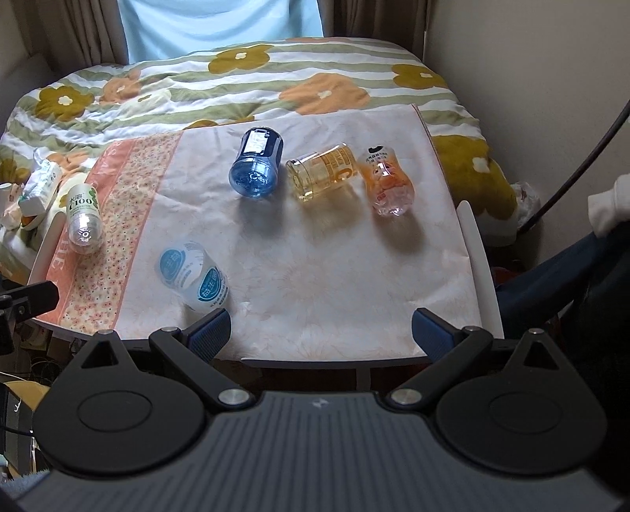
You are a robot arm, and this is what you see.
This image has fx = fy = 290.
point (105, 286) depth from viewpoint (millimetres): 323
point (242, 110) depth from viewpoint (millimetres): 821
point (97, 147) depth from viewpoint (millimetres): 794
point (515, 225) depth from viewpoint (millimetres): 594
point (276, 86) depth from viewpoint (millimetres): 881
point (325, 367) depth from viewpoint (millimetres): 280
